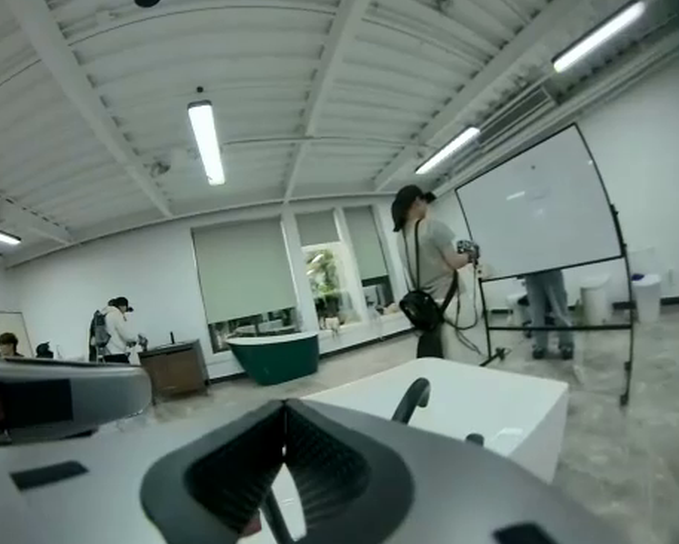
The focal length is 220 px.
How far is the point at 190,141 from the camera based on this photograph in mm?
1859

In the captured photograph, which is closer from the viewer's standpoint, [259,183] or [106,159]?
[106,159]

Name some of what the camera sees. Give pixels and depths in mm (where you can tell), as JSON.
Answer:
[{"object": "arched spout", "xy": [410, 399]}, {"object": "white bathtub", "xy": [492, 415]}, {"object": "green tub", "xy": [274, 355], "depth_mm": 2557}]

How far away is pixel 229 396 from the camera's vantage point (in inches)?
89.90

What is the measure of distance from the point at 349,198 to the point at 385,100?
6.970 ft

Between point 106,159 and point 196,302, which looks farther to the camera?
point 196,302

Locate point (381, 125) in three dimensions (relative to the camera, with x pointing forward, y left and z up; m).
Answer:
(2.621, -0.578, 1.811)

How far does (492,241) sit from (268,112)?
237.9 centimetres

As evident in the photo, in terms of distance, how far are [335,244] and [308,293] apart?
3.340 feet

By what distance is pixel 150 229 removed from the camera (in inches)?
110.98

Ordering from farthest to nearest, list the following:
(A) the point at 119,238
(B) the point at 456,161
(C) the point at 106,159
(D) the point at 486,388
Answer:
1. (B) the point at 456,161
2. (A) the point at 119,238
3. (C) the point at 106,159
4. (D) the point at 486,388

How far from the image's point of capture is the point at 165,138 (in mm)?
1651

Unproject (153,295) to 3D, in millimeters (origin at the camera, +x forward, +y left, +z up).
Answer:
(2706, 2828, -326)

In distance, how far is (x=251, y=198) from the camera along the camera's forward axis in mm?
3268

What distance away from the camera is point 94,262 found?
2313 mm

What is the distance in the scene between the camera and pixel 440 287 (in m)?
1.350

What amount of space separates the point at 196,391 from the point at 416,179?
5.176m

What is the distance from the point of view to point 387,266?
434.4 cm
